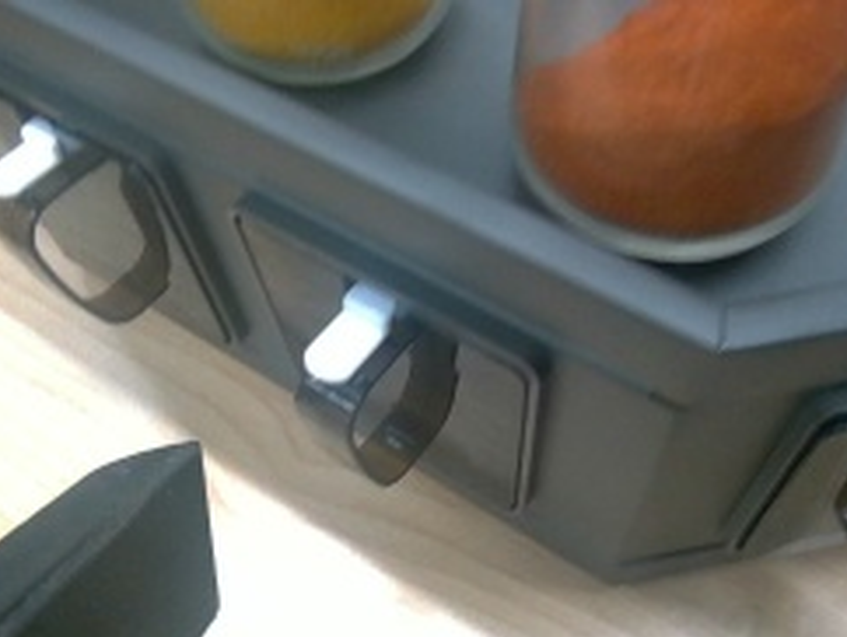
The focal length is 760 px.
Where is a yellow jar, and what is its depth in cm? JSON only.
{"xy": [306, 43], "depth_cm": 15.7}
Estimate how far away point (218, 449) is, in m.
0.25
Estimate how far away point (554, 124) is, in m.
0.13
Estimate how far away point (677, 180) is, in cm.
12.6
